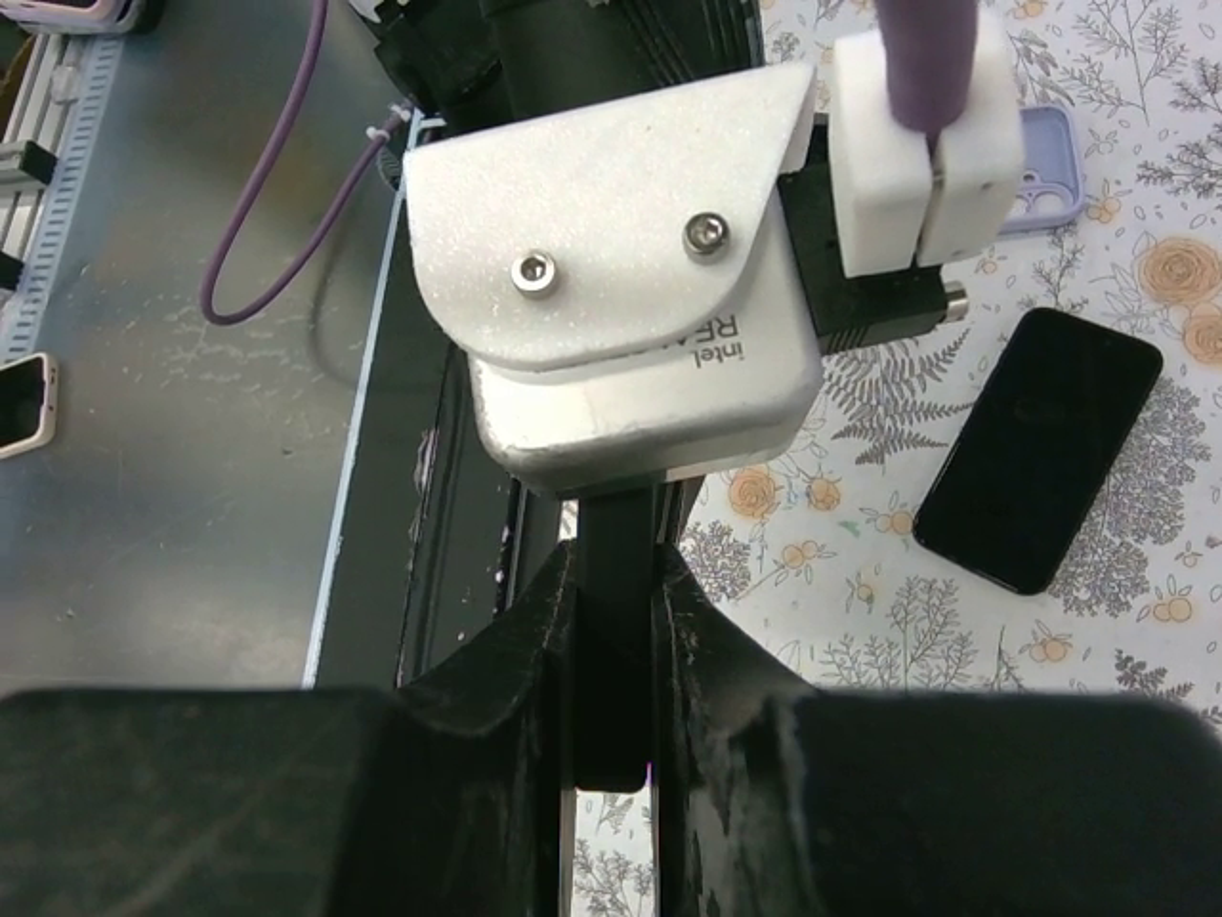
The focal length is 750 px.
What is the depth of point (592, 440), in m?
0.107
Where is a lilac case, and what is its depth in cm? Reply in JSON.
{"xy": [1051, 201], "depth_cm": 42.1}
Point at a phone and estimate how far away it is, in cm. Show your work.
Pixel: (1003, 511)
Edge pixels: (972, 570), (1101, 327)
Size in the image = sqrt((1101 - 972)^2 + (570 - 327)^2) = 275 px
True size: about 14.6 cm
Distance from the camera = focal length * true size / size in the image = 750 * 14.6 / 275 = 39.8 cm
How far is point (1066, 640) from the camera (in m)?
0.368
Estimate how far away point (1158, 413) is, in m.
0.381
